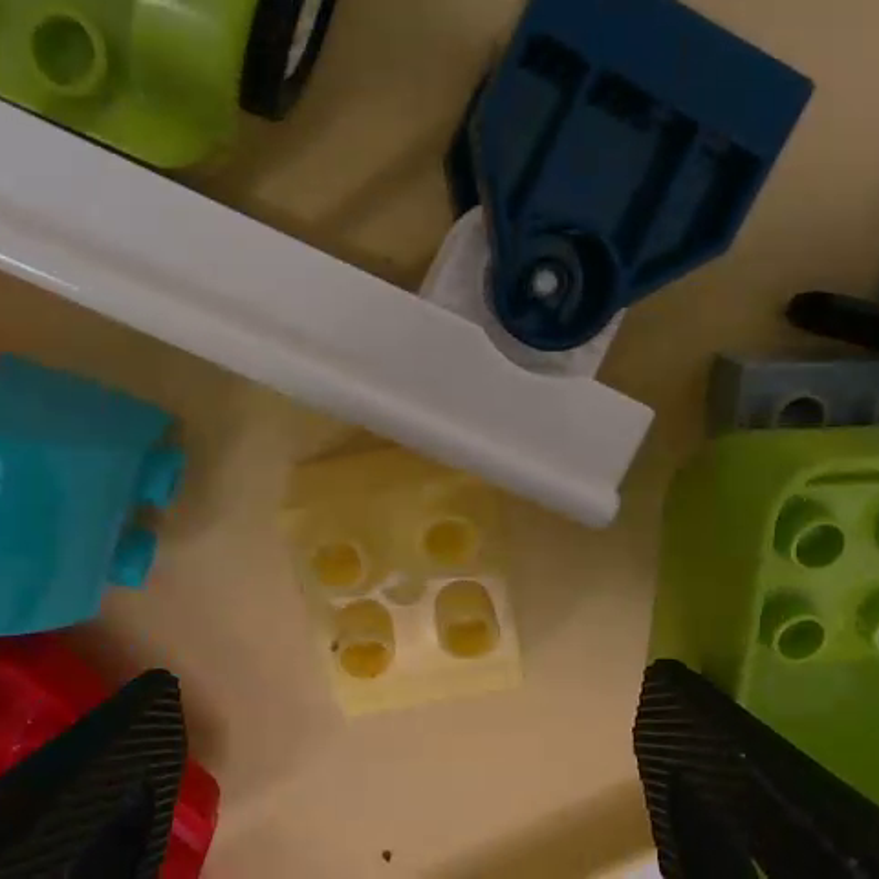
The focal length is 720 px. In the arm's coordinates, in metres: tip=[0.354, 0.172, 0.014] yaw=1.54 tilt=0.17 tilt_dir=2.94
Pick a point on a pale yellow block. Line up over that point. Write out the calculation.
Pale yellow block: at (403, 575)
Spot straight below the gripper: (408, 613)
Gap right in the picture: about 0.000 m
Gap up in the picture: about 0.007 m
Picture right, in the arm's axes = (cos(yaw), sin(yaw)) = (cos(1.54), sin(1.54)) = (0.031, 1.000)
Picture up, in the arm's axes = (-sin(yaw), cos(yaw)) = (-1.000, 0.031)
Move = gap right * picture right + gap up * picture up = 0.000 * (0.031, 1.000) + 0.007 * (-1.000, 0.031) = (-0.007, 0.000) m
Target = tip + move = (0.354, 0.172) + (-0.007, 0.000) = (0.347, 0.172) m
Length of the move = sqrt((-0.007)^2 + 0.000^2) = 0.007 m
Lined up to begin with (within 0.02 m)? 0.007 < 0.02, so yes
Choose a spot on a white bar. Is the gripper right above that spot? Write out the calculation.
White bar: at (227, 330)
Spot straight below the gripper: (408, 613)
Gap right in the picture: about -0.020 m
Gap up in the picture: about 0.050 m
Picture right, in the arm's axes = (cos(yaw), sin(yaw)) = (cos(1.54), sin(1.54)) = (0.031, 1.000)
Picture up, in the arm's axes = (-sin(yaw), cos(yaw)) = (-1.000, 0.031)
Move = gap right * picture right + gap up * picture up = -0.020 * (0.031, 1.000) + 0.050 * (-1.000, 0.031) = (-0.051, -0.018) m
Target = tip + move = (0.354, 0.172) + (-0.051, -0.018) = (0.303, 0.154) m
Length of the move = sqrt((-0.051)^2 + (-0.018)^2) = 0.054 m
Lined up (within 0.02 m)? 0.054 >= 0.02, so no
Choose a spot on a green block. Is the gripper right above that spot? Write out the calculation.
Green block: at (854, 603)
Spot straight below the gripper: (408, 613)
Gap right in the picture: about 0.056 m
Gap up in the picture: about 0.016 m
Picture right, in the arm's axes = (cos(yaw), sin(yaw)) = (cos(1.54), sin(1.54)) = (0.031, 1.000)
Picture up, in the arm's axes = (-sin(yaw), cos(yaw)) = (-1.000, 0.031)
Move = gap right * picture right + gap up * picture up = 0.056 * (0.031, 1.000) + 0.016 * (-1.000, 0.031) = (-0.014, 0.056) m
Target = tip + move = (0.354, 0.172) + (-0.014, 0.056) = (0.340, 0.228) m
Length of the move = sqrt((-0.014)^2 + 0.056^2) = 0.058 m
Lined up (within 0.02 m)? 0.058 >= 0.02, so no
